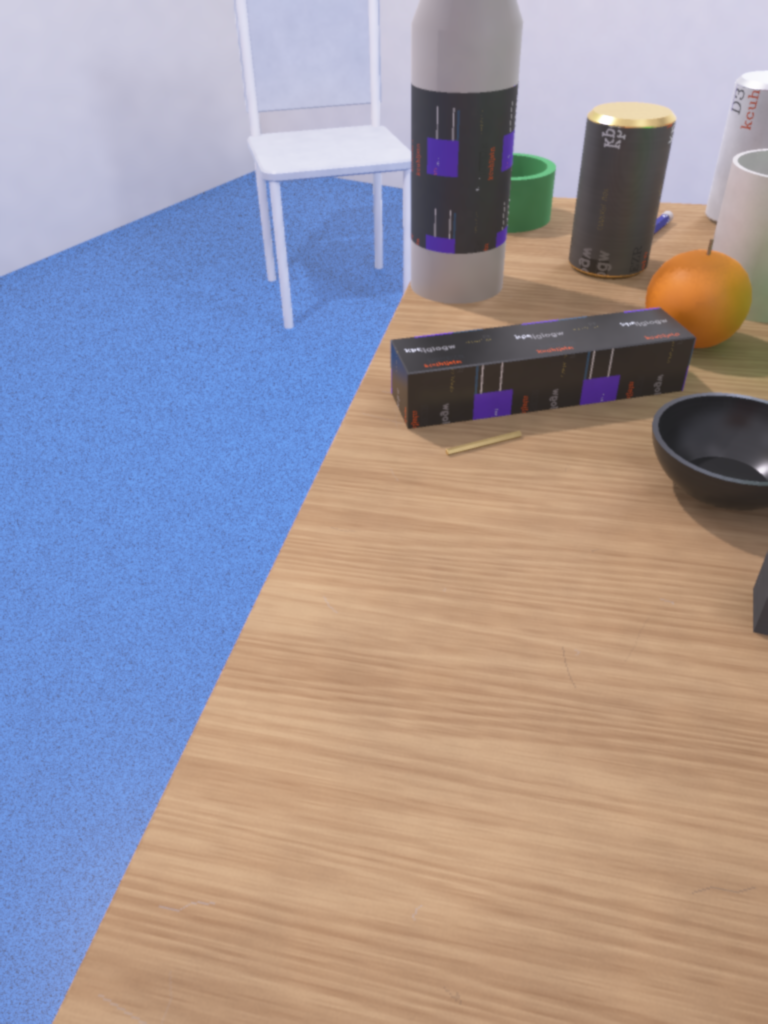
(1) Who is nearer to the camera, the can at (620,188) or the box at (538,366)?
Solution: the box
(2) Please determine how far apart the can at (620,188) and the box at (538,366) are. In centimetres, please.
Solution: 22.5cm
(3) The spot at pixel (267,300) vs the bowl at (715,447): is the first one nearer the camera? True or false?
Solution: false
